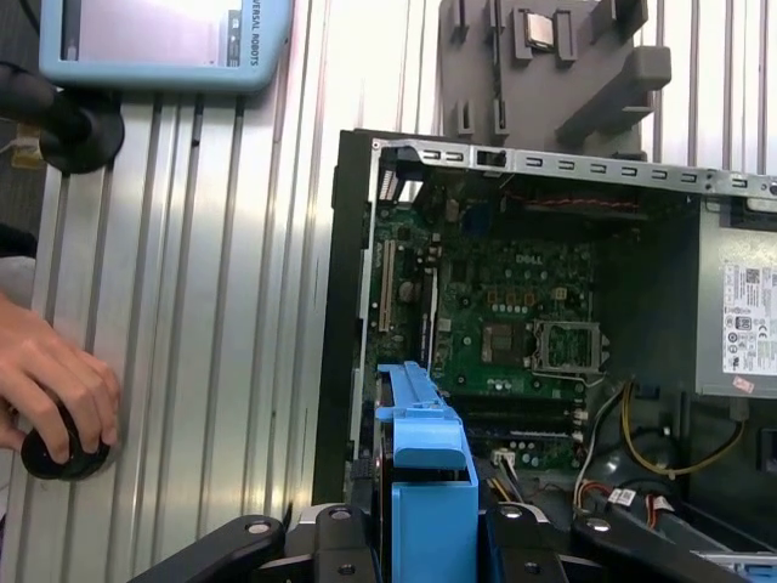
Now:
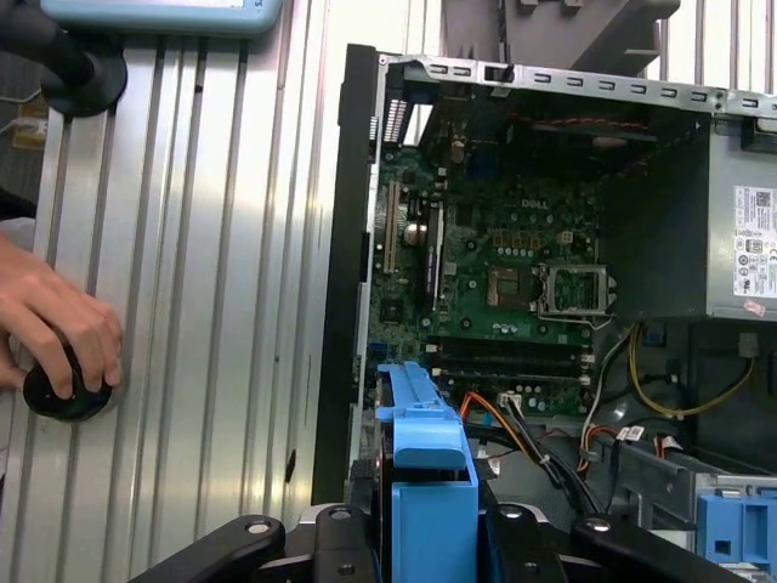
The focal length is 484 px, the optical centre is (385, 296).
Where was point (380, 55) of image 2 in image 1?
[373, 138]
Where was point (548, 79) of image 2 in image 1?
[539, 163]
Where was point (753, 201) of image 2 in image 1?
[742, 277]
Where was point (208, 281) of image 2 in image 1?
[205, 336]
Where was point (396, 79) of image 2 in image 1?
[389, 156]
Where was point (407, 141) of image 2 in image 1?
[402, 198]
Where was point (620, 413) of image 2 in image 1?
[613, 466]
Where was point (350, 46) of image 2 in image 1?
[343, 133]
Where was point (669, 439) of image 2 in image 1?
[661, 499]
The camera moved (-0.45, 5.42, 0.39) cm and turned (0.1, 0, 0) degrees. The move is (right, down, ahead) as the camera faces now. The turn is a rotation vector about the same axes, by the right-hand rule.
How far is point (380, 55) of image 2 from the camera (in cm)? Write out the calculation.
In image 1: (373, 138)
Lens distortion: small
Corrected for the turn = (373, 138) rotated by (-0.1, 0, 0) degrees = (373, 139)
Disparity in y = 139 − 55 = 84 px
Pixels from centre = 139 − 296 = -157 px
Depth = (focal length × move down − pixels from centre × move ahead) ÷ disparity = (484 × 5.42 − (-157) × 0.39) ÷ 84 = (2623.28 − (-61.23)) ÷ 84 = 2684.51 ÷ 84 = 32.0 cm
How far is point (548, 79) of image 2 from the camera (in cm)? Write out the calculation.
In image 1: (539, 163)
Lens distortion: small
Corrected for the turn = (539, 163) rotated by (-0.1, 0, 0) degrees = (539, 164)
Disparity in y = 164 − 79 = 85 px
Pixels from centre = 164 − 296 = -132 px
Depth = (focal length × move down − pixels from centre × move ahead) ÷ disparity = (484 × 5.42 − (-132) × 0.39) ÷ 85 = (2623.28 − (-51.48)) ÷ 85 = 2674.76 ÷ 85 = 31.5 cm
